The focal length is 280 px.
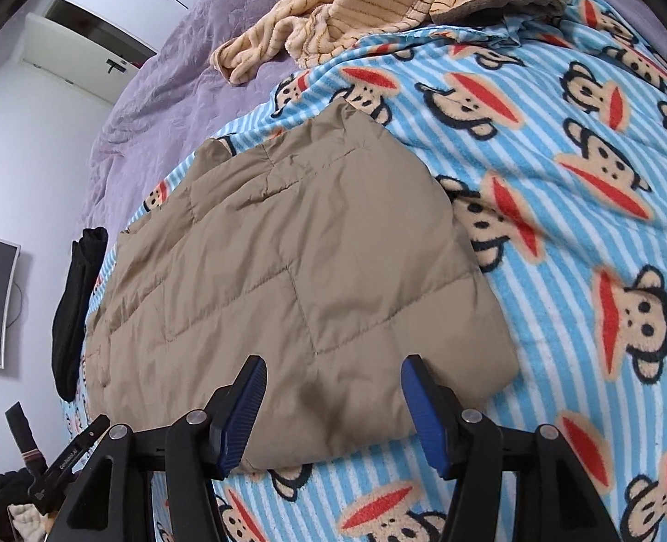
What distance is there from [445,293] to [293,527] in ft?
0.737

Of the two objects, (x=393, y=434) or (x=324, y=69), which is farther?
(x=324, y=69)

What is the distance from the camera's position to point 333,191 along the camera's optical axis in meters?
0.169

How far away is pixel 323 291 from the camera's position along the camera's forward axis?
0.147m

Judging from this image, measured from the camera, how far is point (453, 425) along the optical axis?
6.5cm

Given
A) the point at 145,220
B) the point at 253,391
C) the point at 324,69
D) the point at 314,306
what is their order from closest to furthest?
1. the point at 253,391
2. the point at 314,306
3. the point at 324,69
4. the point at 145,220

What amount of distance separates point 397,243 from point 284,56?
43.1 centimetres

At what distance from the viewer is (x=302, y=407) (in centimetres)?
13.2

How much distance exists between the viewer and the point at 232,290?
0.560 feet

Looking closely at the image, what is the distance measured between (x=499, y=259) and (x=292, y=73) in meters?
0.335

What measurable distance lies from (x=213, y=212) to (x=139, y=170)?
55.0 cm

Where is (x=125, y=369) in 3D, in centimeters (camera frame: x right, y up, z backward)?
(-20.0, -9.1, -20.5)

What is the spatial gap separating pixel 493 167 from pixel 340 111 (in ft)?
0.438

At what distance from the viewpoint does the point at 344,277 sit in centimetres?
14.5

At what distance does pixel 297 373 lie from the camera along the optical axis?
0.455 feet

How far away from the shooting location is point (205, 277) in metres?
0.183

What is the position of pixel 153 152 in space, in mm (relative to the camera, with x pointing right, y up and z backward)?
(-423, 289, -528)

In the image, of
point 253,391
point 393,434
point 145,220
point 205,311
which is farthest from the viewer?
point 145,220

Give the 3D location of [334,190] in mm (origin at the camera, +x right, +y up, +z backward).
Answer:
(1, 50, -169)

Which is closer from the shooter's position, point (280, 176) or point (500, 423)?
point (500, 423)

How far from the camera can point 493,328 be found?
11.2cm

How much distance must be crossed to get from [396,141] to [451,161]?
4.6cm

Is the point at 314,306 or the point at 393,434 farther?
the point at 314,306
